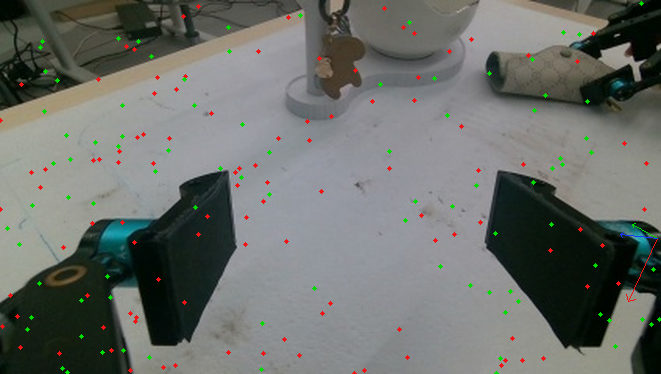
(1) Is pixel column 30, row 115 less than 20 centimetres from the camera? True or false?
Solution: False
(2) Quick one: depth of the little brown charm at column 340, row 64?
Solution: 28.0 centimetres
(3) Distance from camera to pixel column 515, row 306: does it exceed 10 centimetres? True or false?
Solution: True
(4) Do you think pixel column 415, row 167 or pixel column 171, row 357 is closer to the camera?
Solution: Pixel column 171, row 357
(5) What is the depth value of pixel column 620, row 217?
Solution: 23.6 centimetres
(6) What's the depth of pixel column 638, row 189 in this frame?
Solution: 25.7 centimetres
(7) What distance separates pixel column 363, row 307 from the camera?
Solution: 18.1 centimetres
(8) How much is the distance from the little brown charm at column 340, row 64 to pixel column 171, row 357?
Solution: 23.5 centimetres
